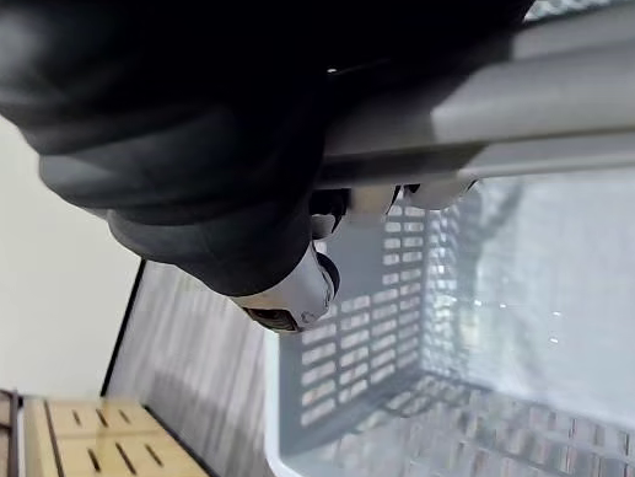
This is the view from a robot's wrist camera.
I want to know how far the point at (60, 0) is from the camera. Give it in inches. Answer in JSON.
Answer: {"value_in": 1.6}
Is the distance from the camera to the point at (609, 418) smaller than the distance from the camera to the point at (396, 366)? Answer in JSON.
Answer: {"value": true}
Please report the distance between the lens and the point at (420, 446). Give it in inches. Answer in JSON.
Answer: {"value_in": 9.7}
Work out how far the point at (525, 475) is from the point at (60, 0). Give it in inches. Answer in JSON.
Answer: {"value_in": 12.2}
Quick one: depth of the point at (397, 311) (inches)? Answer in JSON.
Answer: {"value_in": 12.1}
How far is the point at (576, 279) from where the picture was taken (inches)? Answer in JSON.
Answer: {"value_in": 10.5}
